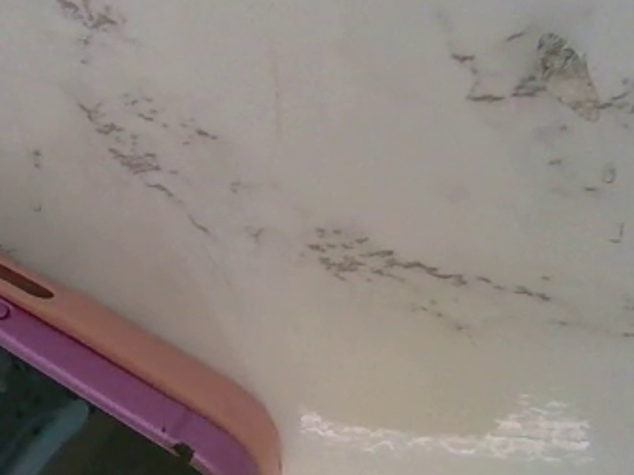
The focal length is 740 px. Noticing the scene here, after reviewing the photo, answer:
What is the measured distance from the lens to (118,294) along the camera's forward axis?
105 millimetres

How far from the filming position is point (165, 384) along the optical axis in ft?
0.315

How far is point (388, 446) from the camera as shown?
0.106m

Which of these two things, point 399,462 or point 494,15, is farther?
point 399,462

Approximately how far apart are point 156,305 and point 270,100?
35mm

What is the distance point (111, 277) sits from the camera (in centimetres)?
10.5

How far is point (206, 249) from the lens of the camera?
0.100 metres

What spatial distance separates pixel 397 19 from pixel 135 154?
0.038 metres

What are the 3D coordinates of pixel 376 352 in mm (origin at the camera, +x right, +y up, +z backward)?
(8, -16, -101)

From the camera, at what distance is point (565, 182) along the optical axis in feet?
0.291

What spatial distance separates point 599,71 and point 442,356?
4.0 cm

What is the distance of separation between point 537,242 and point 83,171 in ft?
0.198

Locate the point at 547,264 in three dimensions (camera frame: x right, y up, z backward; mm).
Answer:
(28, -3, -93)

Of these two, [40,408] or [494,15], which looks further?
[40,408]

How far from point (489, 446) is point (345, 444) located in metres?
0.020

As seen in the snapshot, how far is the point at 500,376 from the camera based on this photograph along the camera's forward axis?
0.325 feet

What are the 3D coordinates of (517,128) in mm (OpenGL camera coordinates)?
(23, 13, -88)

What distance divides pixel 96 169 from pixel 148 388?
31 mm

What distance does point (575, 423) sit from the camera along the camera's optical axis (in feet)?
0.326

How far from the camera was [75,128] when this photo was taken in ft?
0.320
